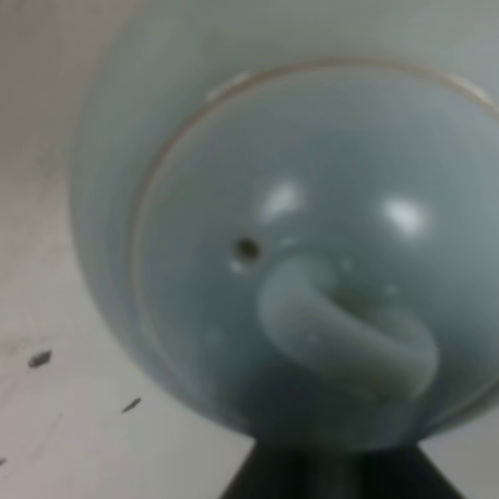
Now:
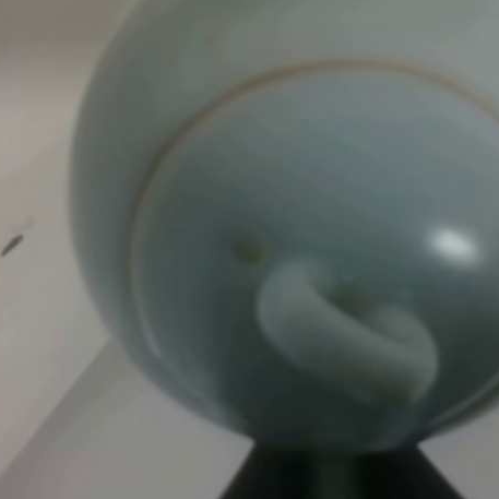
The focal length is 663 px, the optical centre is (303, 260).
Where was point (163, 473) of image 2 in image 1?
out of view
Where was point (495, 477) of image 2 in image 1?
out of view
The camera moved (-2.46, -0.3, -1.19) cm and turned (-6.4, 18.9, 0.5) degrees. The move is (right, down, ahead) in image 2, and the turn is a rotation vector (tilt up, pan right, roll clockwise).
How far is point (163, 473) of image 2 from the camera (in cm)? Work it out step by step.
In image 1: out of view, so can't triangulate
Estimated depth ≈ 52.0 cm
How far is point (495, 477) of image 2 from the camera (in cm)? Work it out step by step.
In image 1: out of view, so can't triangulate
Estimated depth ≈ 45.8 cm
